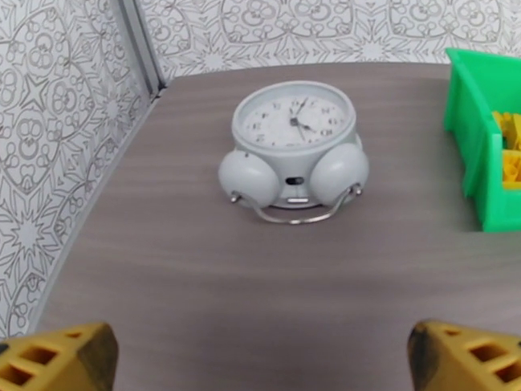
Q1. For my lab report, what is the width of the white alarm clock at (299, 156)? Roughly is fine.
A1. 9 cm

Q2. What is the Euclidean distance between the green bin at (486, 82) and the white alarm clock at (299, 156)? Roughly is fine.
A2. 22 cm

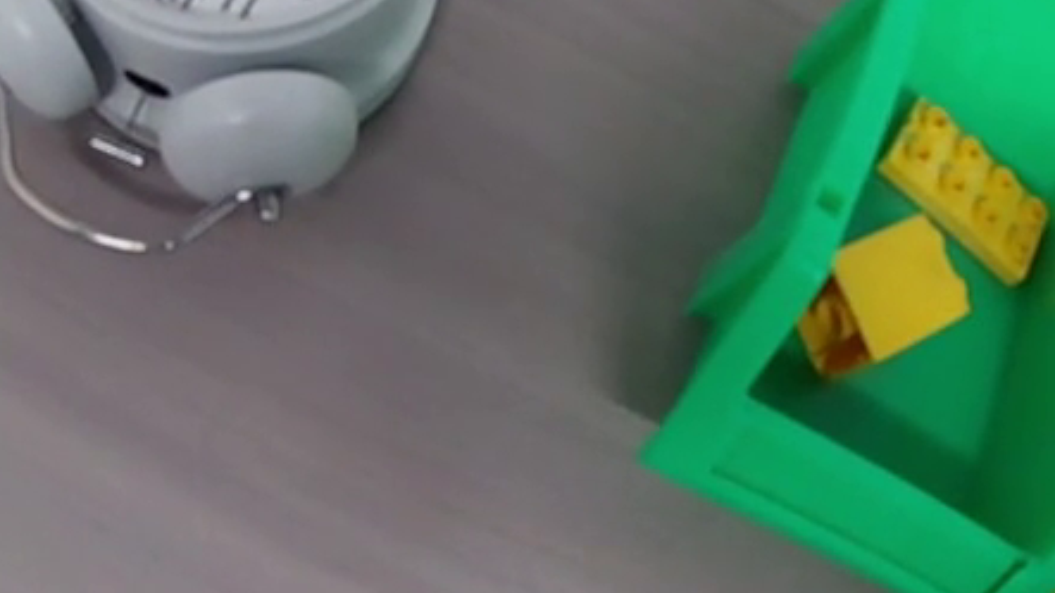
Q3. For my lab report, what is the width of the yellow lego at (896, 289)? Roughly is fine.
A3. 3 cm

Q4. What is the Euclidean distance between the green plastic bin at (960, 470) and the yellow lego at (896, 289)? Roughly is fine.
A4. 7 cm

